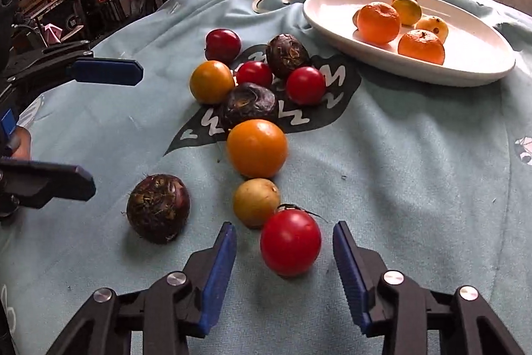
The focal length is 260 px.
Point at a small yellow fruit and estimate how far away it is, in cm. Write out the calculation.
Position in the image: (257, 196)
Edge pixels: (239, 218), (272, 182)
Size in pixels = √((272 - 239)² + (218 - 182)²) = 49 px
True size ≈ 2.6 cm
Depth = focal length · true size / size in pixels = 260 · 2.6 / 49 = 13.8 cm
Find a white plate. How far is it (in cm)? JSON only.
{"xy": [479, 56], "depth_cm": 23.0}
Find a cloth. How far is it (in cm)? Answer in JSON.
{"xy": [498, 186], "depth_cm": 13.0}
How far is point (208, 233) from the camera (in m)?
0.142
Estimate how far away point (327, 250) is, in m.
0.128
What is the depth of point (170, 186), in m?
0.142
